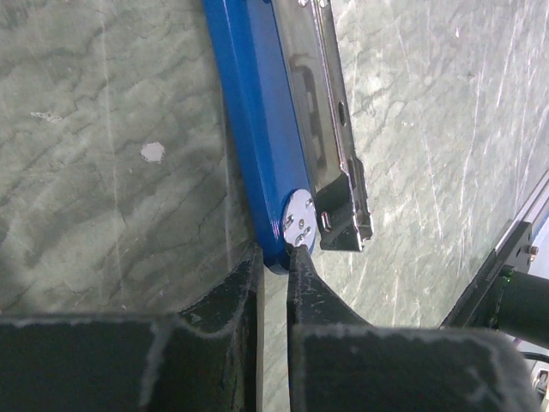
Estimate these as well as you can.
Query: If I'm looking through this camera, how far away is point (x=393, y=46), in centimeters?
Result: The depth is 19.6 centimeters.
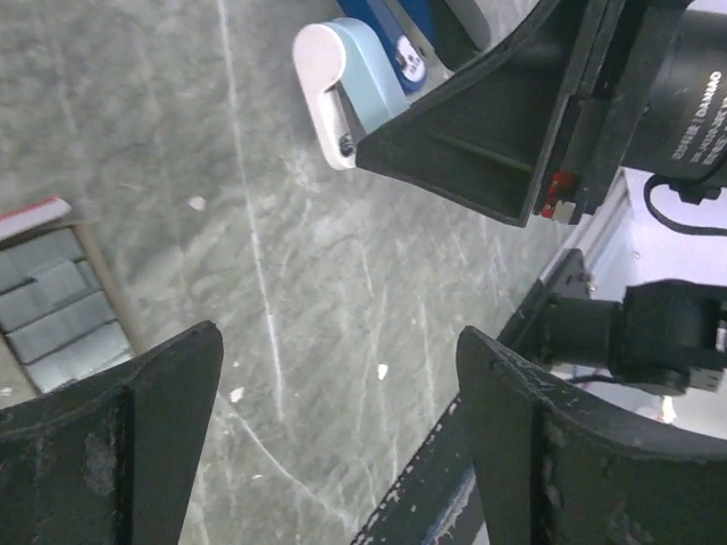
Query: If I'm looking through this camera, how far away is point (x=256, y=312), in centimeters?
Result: The depth is 24.9 centimeters.
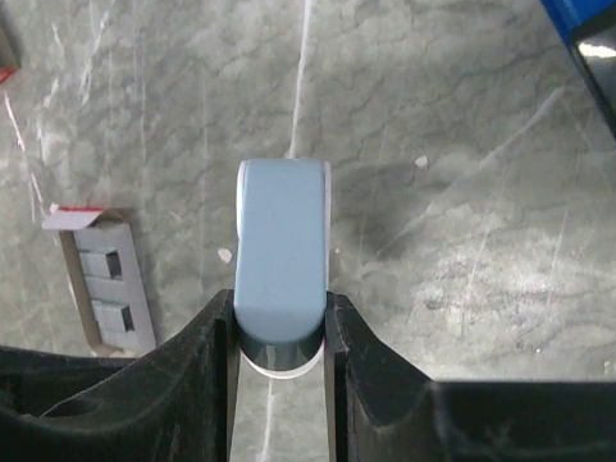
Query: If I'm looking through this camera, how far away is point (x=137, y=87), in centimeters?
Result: The depth is 23.5 centimeters.
